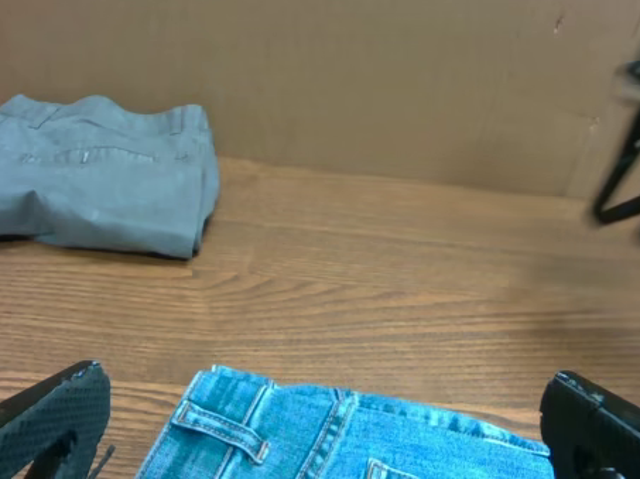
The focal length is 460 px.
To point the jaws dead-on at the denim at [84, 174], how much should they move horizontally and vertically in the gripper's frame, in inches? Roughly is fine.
Move the gripper 9 in to the left and 3 in down.
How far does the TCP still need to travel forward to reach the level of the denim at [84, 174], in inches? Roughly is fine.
About 13 in.
